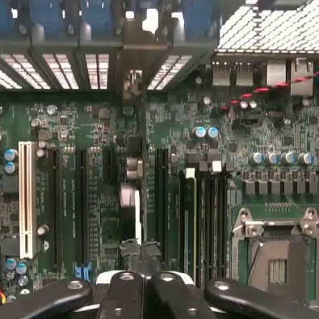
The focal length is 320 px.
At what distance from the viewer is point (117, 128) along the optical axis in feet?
0.801

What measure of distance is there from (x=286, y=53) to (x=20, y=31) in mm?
176

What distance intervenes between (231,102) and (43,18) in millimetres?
148

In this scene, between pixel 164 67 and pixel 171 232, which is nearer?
pixel 164 67

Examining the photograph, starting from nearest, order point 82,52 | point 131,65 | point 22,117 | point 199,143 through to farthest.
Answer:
point 82,52 → point 131,65 → point 22,117 → point 199,143

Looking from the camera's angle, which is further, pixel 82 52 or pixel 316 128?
pixel 316 128

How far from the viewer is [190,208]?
249 mm

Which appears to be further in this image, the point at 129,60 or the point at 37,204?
the point at 37,204

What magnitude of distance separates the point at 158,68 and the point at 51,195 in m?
0.125

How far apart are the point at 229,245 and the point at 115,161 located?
11.2cm

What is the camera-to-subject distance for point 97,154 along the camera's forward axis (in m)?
0.242

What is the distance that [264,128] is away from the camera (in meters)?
0.264

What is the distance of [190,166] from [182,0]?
0.140 meters

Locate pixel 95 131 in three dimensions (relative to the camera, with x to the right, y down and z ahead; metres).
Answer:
(-0.050, -0.022, 0.241)

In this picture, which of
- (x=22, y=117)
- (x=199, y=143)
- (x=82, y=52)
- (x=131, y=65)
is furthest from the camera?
(x=199, y=143)

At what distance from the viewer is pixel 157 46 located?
143mm

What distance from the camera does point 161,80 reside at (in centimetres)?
20.8

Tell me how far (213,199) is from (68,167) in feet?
0.376

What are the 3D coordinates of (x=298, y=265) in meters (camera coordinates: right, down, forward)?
(0.112, 0.086, 0.269)

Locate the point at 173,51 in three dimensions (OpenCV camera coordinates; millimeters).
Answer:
(7, -50, 149)

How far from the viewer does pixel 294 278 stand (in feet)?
0.883

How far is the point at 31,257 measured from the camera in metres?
0.220

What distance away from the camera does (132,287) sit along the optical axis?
0.340 feet
